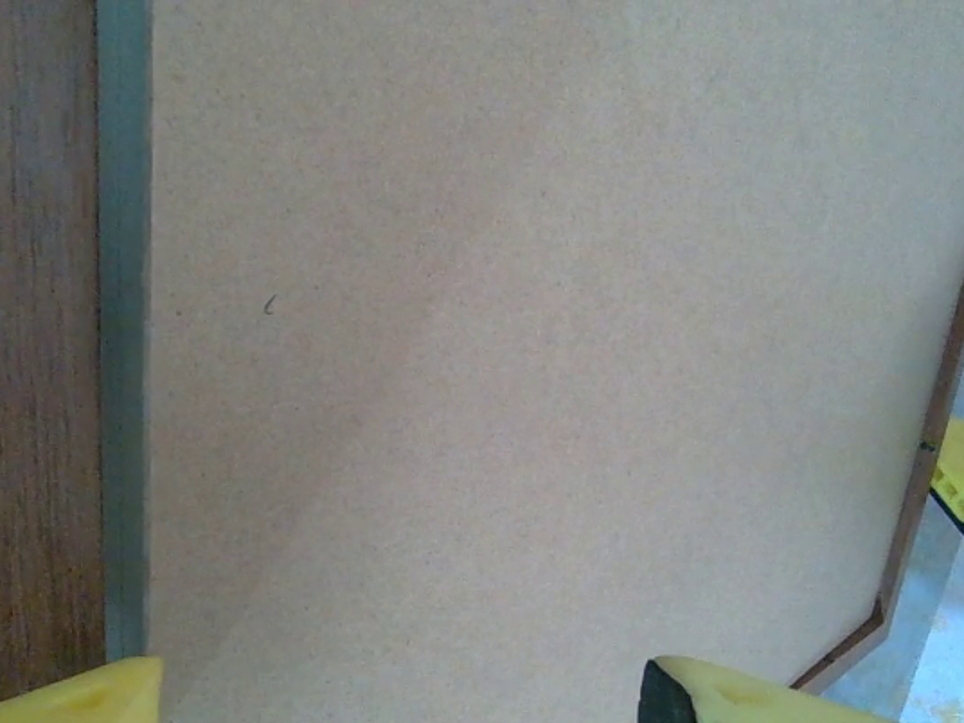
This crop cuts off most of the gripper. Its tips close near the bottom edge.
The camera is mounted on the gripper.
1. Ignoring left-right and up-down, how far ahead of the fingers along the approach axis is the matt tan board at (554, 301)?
~83 millimetres
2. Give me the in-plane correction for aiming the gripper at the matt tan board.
28 millimetres right; 31 millimetres up
